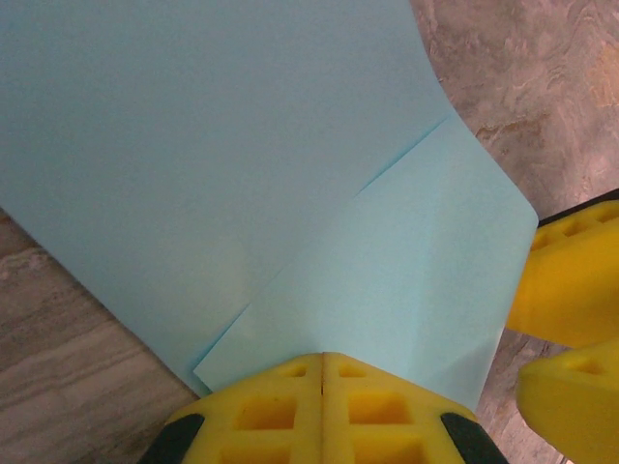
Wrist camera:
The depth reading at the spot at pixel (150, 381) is 7 cm.
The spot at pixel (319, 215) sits 9 cm from the camera.
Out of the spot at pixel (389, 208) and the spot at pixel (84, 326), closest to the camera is the spot at pixel (84, 326).
